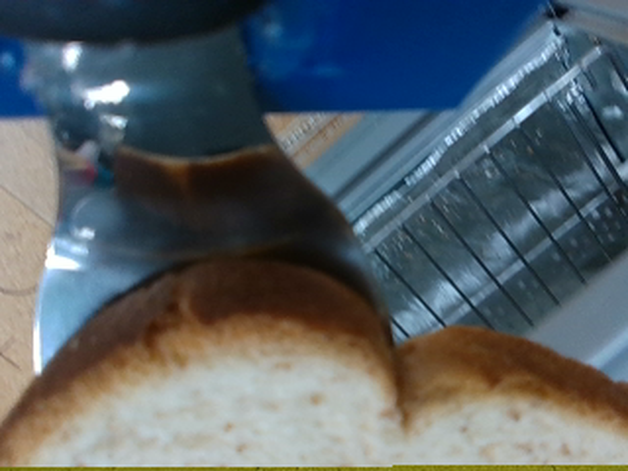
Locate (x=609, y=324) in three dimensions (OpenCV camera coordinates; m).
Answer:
(0.098, 0.031, 0.207)

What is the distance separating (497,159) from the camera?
35.1cm

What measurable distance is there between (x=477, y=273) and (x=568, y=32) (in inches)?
5.88

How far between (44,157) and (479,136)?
0.268 meters

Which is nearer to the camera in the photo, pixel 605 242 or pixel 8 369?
pixel 605 242

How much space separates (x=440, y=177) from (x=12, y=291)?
0.972ft

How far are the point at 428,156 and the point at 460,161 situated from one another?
0.021 m

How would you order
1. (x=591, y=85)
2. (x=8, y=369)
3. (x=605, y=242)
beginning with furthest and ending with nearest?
(x=8, y=369) > (x=605, y=242) > (x=591, y=85)

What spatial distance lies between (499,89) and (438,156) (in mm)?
47

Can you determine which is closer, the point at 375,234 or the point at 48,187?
the point at 375,234

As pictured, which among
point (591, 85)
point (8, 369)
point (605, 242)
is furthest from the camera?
point (8, 369)

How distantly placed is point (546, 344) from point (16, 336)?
1.201 ft

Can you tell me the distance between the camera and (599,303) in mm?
213

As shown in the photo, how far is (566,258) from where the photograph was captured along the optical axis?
1.269 feet

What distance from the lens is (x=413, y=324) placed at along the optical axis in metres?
0.389

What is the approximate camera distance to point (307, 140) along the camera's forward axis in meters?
0.346

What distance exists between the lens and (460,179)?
1.149 ft

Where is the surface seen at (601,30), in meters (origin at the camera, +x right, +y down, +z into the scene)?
(0.133, -0.097, 0.290)

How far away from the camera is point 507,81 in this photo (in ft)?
1.066

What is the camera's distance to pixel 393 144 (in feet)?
1.108

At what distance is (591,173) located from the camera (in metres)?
0.370

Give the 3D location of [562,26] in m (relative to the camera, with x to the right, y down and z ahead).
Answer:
(0.123, -0.107, 0.312)
